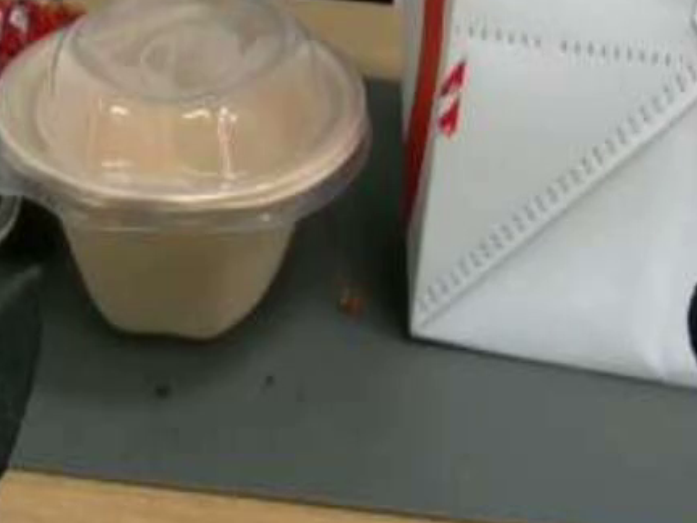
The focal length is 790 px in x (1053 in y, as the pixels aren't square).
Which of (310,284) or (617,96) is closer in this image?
(617,96)

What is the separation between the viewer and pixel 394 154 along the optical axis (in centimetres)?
48.0

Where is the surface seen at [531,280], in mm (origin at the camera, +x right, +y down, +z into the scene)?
(70, 5, 307)

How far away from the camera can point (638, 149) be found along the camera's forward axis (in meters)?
0.293

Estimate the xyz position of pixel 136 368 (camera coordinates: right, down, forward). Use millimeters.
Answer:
(-81, 30, 290)

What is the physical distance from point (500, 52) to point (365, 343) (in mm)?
101

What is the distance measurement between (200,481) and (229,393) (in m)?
0.041

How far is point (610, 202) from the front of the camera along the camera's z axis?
29.8 centimetres

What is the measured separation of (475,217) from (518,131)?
29mm

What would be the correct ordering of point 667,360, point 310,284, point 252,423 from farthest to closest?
point 310,284 > point 667,360 > point 252,423

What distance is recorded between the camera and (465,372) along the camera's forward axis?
30.9 cm

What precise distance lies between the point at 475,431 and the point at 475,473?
0.020 meters

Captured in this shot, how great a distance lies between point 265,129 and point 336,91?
0.139 ft

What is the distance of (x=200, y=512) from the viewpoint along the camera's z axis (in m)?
0.238

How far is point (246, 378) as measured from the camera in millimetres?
291

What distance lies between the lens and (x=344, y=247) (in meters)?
0.382

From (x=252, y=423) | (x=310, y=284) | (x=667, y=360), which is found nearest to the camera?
(x=252, y=423)

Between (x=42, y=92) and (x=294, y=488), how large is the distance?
14.8 centimetres

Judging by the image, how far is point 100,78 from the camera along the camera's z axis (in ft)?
0.924

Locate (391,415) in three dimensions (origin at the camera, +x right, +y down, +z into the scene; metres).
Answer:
(0.015, 0.042, 0.283)

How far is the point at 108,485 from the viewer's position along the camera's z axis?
241 mm
